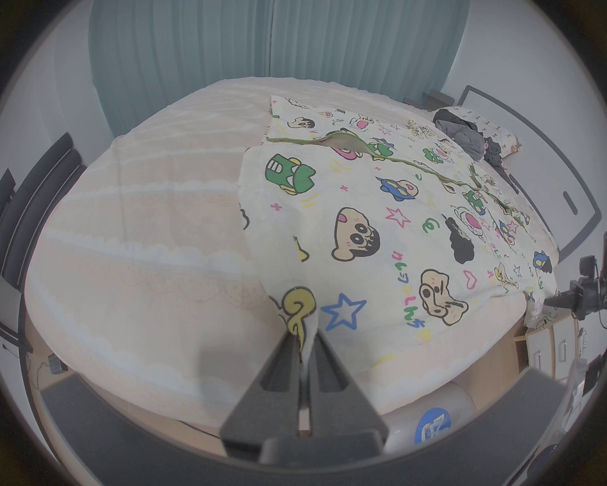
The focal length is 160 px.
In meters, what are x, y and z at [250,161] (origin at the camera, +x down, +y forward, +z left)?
(-0.075, 0.138, 0.047)

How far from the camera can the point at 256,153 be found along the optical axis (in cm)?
14.3

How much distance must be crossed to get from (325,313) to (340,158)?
0.510 ft

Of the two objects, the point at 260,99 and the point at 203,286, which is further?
the point at 260,99

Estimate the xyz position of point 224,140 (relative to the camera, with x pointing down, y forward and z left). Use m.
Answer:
(-0.149, 0.199, 0.112)

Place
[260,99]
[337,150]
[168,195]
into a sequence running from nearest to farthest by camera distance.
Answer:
[168,195], [337,150], [260,99]

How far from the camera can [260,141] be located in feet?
0.65

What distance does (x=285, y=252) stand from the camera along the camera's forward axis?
99 millimetres

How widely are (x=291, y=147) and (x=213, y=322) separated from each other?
0.562 feet

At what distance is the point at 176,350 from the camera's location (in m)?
0.07

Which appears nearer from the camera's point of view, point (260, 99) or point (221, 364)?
point (221, 364)

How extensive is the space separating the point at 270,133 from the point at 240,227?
15.5 centimetres

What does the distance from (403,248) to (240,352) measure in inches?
5.27

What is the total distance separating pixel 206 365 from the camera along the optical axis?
2.69 inches

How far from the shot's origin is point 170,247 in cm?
9.7

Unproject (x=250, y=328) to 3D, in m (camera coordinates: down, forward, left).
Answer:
(0.047, 0.081, 0.028)

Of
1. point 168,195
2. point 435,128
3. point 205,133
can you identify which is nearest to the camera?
point 168,195

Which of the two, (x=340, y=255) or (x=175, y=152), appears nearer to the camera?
(x=340, y=255)

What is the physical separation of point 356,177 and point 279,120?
0.17m

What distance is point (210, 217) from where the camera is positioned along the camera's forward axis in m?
0.12

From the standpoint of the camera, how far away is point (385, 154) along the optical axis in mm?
199

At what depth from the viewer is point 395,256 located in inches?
4.49

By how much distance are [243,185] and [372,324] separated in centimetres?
13.8
